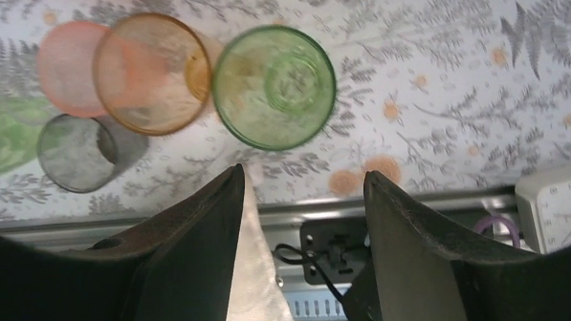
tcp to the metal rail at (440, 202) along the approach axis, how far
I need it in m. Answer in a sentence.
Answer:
Depth-wise, along the approach, the metal rail at (440, 202) lies in front of the fingers by 0.11 m.
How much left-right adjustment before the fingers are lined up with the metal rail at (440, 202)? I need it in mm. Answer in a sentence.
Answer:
The side offset from the fingertips to the metal rail at (440, 202) works out to 140 mm to the right.
